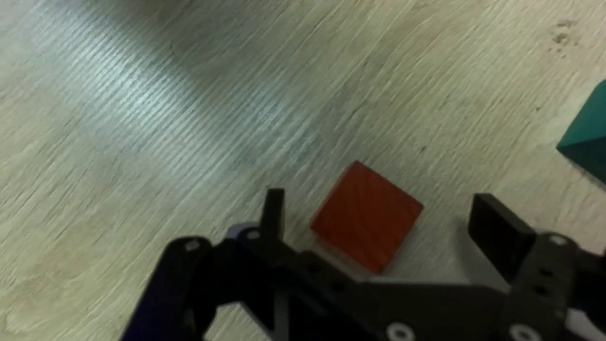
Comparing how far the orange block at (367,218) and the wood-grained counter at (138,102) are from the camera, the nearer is the orange block.
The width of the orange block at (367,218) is 4 cm.
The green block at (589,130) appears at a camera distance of 19 cm.
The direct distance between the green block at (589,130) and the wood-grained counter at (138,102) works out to 25 cm.
